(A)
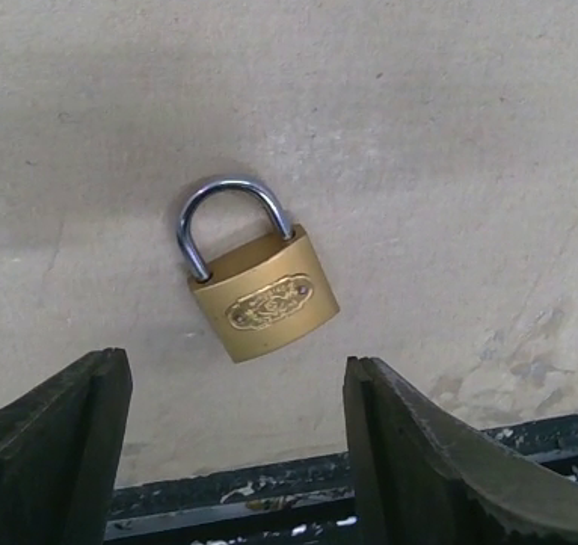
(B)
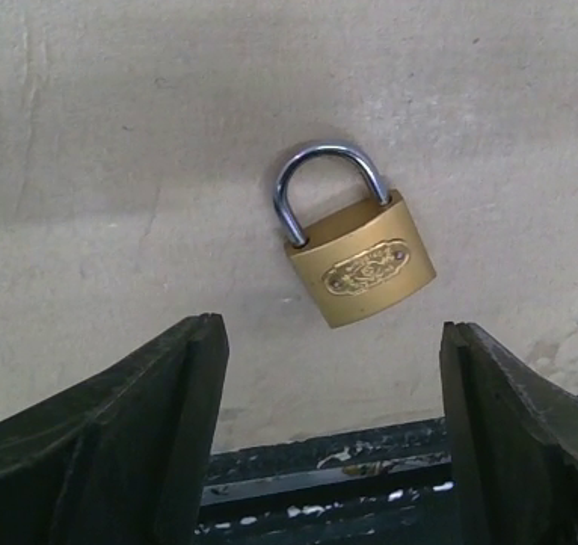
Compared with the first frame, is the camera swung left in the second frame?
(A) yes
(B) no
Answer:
(A)
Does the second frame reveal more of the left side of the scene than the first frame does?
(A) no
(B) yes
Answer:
(B)
